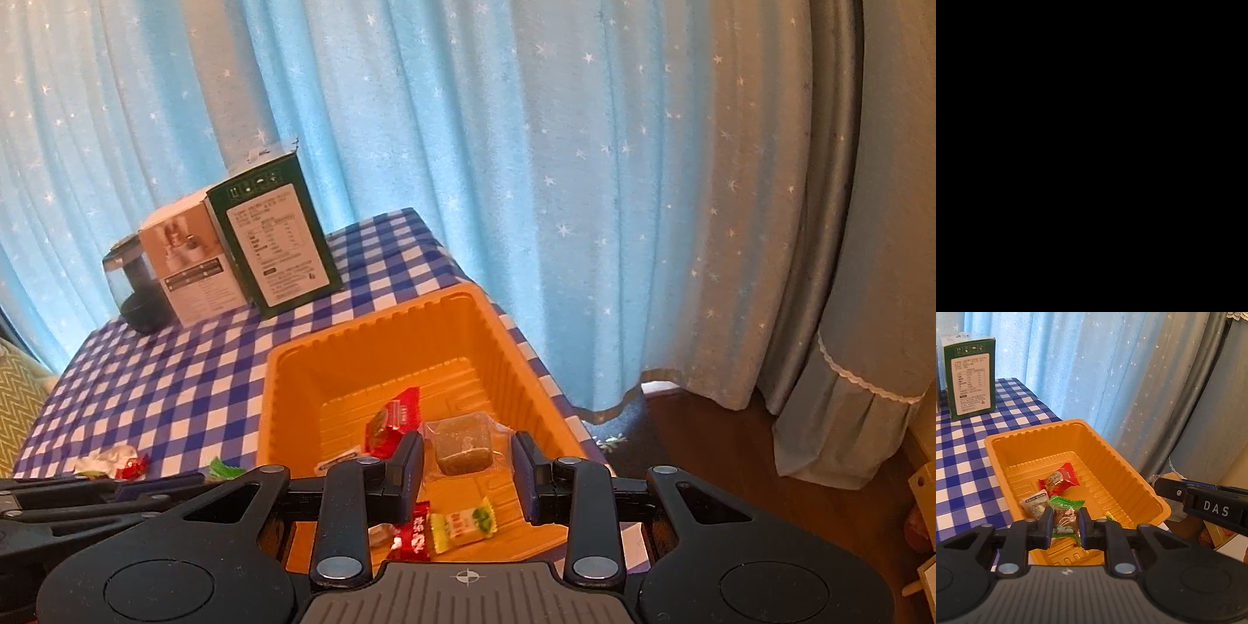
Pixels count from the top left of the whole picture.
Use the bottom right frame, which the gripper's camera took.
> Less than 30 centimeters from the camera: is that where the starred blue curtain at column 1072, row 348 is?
No.
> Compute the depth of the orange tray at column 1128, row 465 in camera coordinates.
About 34.7 centimeters.
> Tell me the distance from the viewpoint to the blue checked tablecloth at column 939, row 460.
About 31.5 centimeters.
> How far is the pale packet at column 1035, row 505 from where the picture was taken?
About 29.0 centimeters.
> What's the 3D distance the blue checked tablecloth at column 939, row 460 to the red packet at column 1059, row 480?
About 25.5 centimeters.
